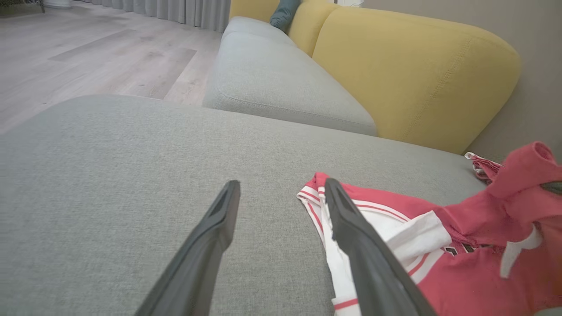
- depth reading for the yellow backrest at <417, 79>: 64.3 cm.
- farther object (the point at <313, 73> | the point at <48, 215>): The point at <313, 73>.
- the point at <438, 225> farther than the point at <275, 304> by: 6.0 cm.
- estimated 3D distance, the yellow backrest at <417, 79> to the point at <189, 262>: 79.0 cm.
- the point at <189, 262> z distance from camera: 6.2 cm.
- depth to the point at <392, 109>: 72.4 cm.
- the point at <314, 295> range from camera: 18.4 cm.
